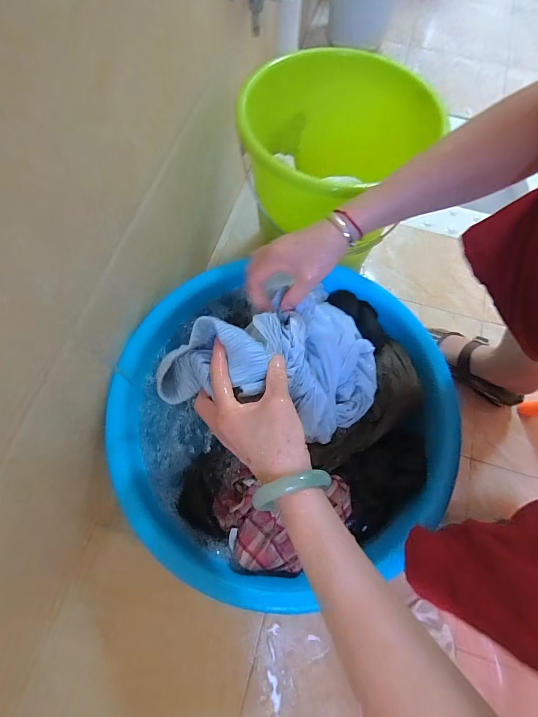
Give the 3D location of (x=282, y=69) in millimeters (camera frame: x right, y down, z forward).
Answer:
(22, -470, 539)

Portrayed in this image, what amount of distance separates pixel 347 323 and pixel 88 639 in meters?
0.640

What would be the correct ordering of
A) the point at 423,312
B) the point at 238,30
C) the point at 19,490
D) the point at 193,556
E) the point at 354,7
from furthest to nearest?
the point at 354,7, the point at 423,312, the point at 238,30, the point at 193,556, the point at 19,490

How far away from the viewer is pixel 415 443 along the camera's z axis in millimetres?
484

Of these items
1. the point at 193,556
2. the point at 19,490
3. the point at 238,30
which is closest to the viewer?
the point at 19,490

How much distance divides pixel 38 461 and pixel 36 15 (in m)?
0.414

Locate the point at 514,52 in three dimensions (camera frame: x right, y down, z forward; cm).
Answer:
(79.6, -99.0, 107.2)

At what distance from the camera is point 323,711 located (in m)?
0.483

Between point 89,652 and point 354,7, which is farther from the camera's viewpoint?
point 354,7

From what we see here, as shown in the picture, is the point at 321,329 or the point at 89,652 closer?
the point at 321,329

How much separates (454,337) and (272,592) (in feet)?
1.823

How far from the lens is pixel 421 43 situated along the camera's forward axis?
101.8cm

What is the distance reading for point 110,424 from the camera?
482 millimetres

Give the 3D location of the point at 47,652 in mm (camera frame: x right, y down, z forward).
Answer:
(-340, 451, 508)

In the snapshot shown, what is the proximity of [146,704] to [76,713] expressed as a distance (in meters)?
0.103

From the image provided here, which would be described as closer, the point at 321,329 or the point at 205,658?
the point at 321,329

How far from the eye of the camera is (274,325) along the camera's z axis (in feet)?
1.247

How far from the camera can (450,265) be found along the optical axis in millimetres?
762

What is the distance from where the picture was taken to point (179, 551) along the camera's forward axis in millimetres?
416

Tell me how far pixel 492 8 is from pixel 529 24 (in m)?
0.141

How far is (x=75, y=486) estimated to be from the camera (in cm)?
49.0

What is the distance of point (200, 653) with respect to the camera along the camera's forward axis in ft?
1.717

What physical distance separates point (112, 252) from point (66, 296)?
0.292ft
